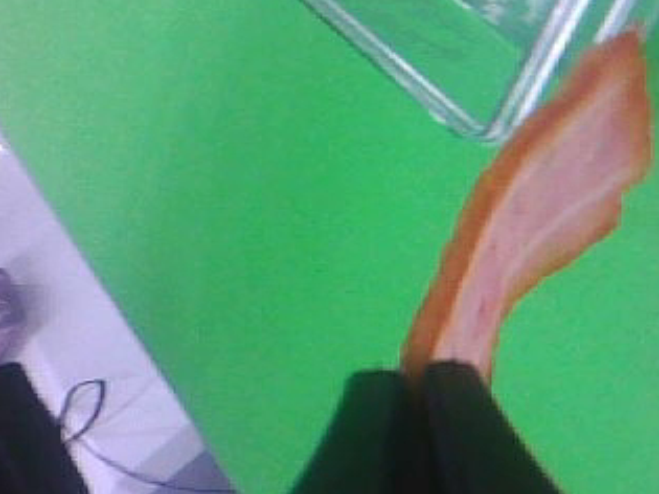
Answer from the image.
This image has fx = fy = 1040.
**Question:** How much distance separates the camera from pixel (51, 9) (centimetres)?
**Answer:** 47.9 cm

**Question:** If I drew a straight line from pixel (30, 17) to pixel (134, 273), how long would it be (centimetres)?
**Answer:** 14.0 cm

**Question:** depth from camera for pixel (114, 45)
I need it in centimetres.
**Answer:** 44.0 cm

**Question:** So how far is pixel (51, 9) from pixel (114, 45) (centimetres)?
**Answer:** 5.8 cm

